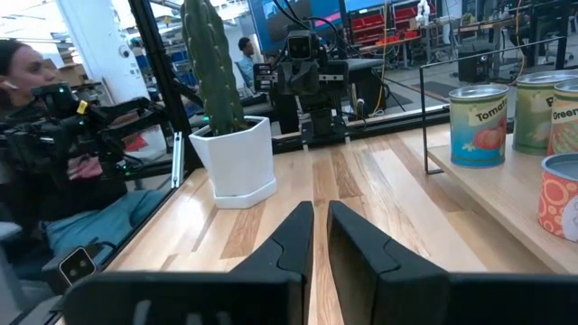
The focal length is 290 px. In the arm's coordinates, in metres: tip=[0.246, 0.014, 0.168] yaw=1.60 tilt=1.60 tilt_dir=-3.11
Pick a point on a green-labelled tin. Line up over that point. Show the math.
Green-labelled tin: pixel (535, 102)
Spot straight below the gripper: below the image
Error right in the image ≈ 0.296 m
Error up in the image ≈ 0.284 m
Image right, in the arm's axes = (cos(yaw), sin(yaw)) = (cos(1.60), sin(1.60)) = (-0.029, 1.000)
Image up, in the arm's axes = (-sin(yaw), cos(yaw)) = (-1.000, -0.029)
Move = error right × image right + error up × image up = 0.296 × (-0.029, 1.000) + 0.284 × (-1.000, -0.029) = (-0.293, 0.288) m
Target = tip + move = (0.246, 0.014) + (-0.293, 0.288) = (-0.047, 0.302) m
Distance to move = √((-0.293)² + 0.288²) = 0.411 m
Already lined up (within 0.02 m)? 0.411 ≥ 0.02, so no
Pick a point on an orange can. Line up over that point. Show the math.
Orange can: pixel (558, 197)
Spot straight below the gripper: below the image
Error right in the image ≈ 0.199 m
Error up in the image ≈ 0.127 m
Image right, in the arm's axes = (cos(yaw), sin(yaw)) = (cos(1.60), sin(1.60)) = (-0.029, 1.000)
Image up, in the arm's axes = (-sin(yaw), cos(yaw)) = (-1.000, -0.029)
Move = error right × image right + error up × image up = 0.199 × (-0.029, 1.000) + 0.127 × (-1.000, -0.029) = (-0.133, 0.195) m
Target = tip + move = (0.246, 0.014) + (-0.133, 0.195) = (0.113, 0.209) m
Distance to move = √((-0.133)² + 0.195²) = 0.236 m
Already lined up (within 0.02 m)? 0.236 ≥ 0.02, so no
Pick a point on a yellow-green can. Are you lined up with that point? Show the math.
Yellow-green can: pixel (564, 112)
Spot straight below the gripper: below the image
Error right in the image ≈ 0.276 m
Error up in the image ≈ 0.218 m
Image right, in the arm's axes = (cos(yaw), sin(yaw)) = (cos(1.60), sin(1.60)) = (-0.029, 1.000)
Image up, in the arm's axes = (-sin(yaw), cos(yaw)) = (-1.000, -0.029)
Move = error right × image right + error up × image up = 0.276 × (-0.029, 1.000) + 0.218 × (-1.000, -0.029) = (-0.226, 0.270) m
Target = tip + move = (0.246, 0.014) + (-0.226, 0.270) = (0.020, 0.284) m
Distance to move = √((-0.226)² + 0.270²) = 0.352 m
Lined up (within 0.02 m)? 0.352 ≥ 0.02, so no
